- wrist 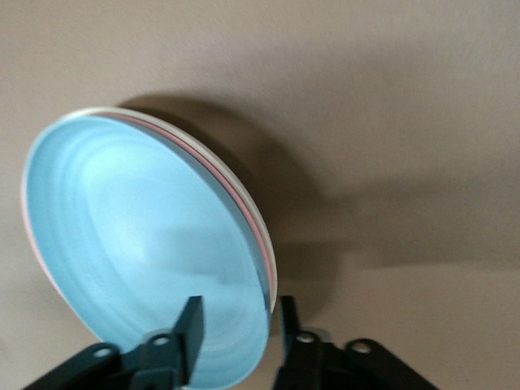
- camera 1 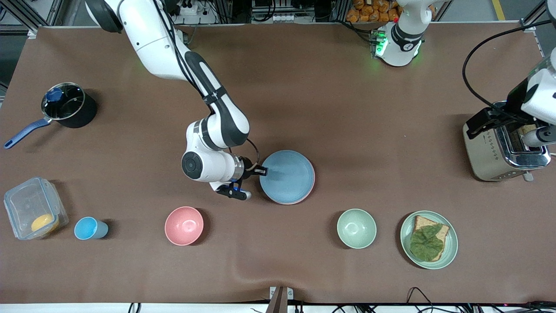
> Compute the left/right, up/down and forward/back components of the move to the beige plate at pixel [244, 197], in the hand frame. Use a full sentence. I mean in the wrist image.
To land the fingertips on the beige plate at pixel [244, 197], translate the gripper 0.2cm right, 6.0cm up and 0.1cm back.
